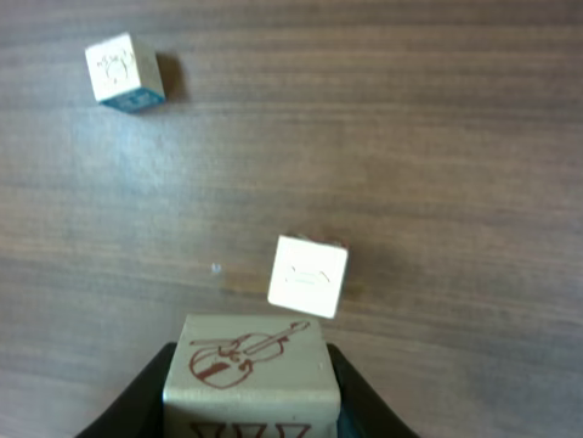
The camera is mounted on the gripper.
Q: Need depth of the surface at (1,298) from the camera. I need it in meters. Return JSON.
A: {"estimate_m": 0.259}
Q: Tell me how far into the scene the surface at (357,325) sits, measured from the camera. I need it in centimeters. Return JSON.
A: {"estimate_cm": 22.9}
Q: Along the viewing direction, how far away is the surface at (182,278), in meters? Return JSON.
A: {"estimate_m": 0.241}
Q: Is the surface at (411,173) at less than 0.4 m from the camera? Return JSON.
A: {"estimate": true}
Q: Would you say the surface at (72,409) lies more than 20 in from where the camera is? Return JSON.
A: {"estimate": false}
